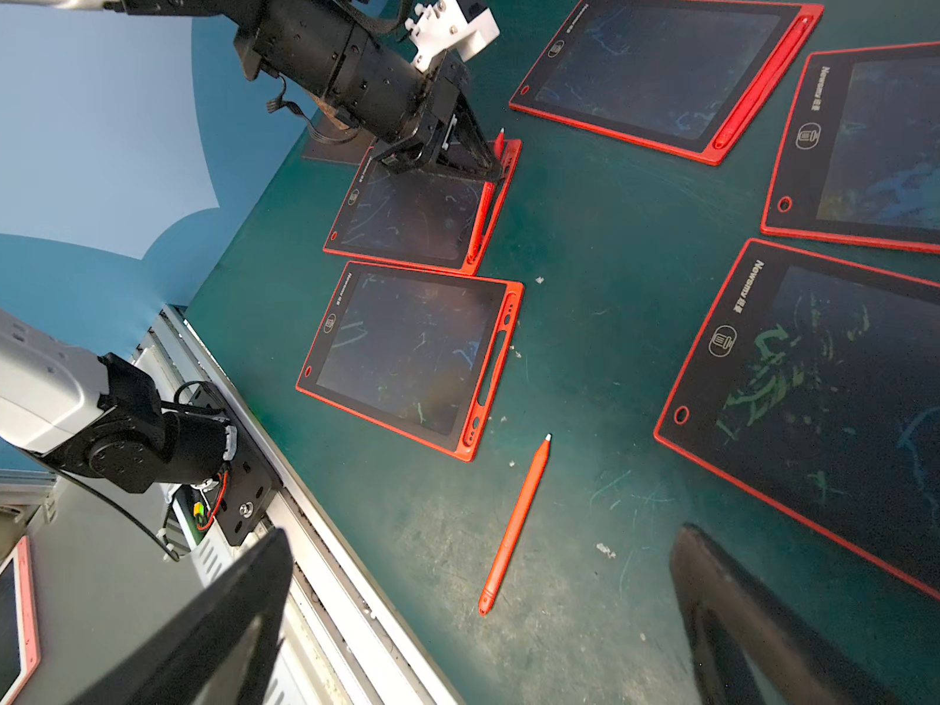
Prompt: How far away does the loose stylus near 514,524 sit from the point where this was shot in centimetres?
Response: 27.8 cm

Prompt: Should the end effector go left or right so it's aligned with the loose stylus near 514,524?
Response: Right

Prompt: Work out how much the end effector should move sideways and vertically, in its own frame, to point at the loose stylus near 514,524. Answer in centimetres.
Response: Right 2.8 cm, down 15.0 cm

